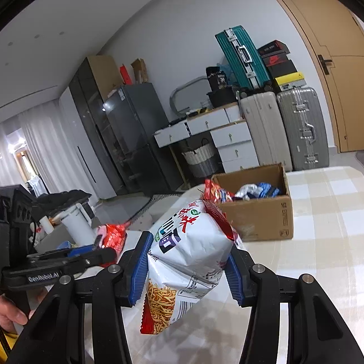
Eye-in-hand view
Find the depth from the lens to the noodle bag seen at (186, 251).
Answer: The noodle bag seen at (186, 251) sits about 3.5 inches away.
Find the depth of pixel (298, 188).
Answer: Pixel (298, 188) sits about 16.1 inches away.
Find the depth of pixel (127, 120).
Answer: Pixel (127, 120) sits about 76.0 inches away.
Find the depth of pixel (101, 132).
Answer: Pixel (101, 132) sits about 93.3 inches away.
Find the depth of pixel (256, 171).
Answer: Pixel (256, 171) sits about 15.7 inches away.
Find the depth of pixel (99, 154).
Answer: Pixel (99, 154) sits about 104.7 inches away.
